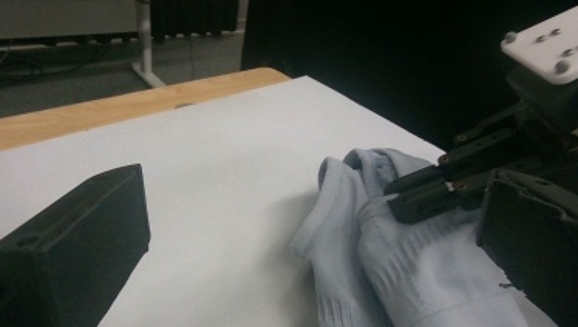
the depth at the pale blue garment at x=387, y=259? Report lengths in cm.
22.2 cm
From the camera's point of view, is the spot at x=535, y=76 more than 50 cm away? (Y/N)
N
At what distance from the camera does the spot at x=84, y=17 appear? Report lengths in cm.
151.1 cm
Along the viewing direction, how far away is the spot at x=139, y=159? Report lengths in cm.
36.1 cm
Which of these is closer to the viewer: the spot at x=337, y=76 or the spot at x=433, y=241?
the spot at x=433, y=241
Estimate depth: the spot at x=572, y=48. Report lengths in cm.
17.2 cm
